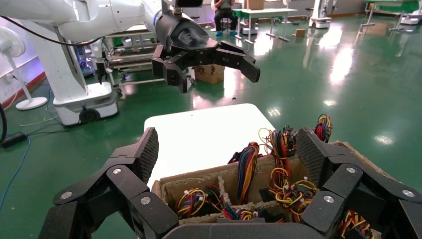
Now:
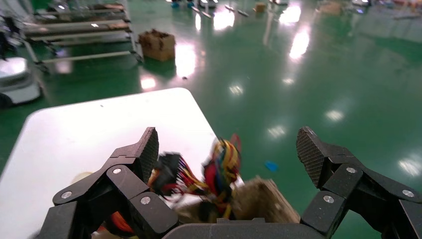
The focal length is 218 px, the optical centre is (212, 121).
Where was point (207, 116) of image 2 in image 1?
hidden
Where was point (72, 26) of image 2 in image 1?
[143, 56]
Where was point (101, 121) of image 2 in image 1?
[194, 126]
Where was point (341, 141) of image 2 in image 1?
[390, 158]
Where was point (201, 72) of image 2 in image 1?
[247, 93]
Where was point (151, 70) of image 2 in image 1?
[203, 91]
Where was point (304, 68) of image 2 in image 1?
[349, 89]
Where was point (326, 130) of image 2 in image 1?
[374, 147]
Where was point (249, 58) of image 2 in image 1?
[292, 80]
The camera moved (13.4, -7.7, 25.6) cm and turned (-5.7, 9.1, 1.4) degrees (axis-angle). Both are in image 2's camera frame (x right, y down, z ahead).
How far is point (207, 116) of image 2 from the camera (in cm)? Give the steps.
Match in image 1: hidden, so can't triangulate
Estimated depth ≈ 187.7 cm
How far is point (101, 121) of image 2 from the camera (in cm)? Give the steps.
Match in image 1: (194, 126)
Lens distortion: small
Corrected for the turn = (194, 126) rotated by (5.7, -9.1, -1.4) degrees = (158, 105)
Disparity in x = 158 - 101 = 57 px
Pixels from centre = 158 - 212 = -54 px
Depth = (focal length · move right - pixels from centre · move ahead) / disparity = (218 · 13.4 - (-54) · 25.6) / 57 = (2921.2 - (-1382.4)) / 57 = 4303.6 / 57 = 75.5 cm
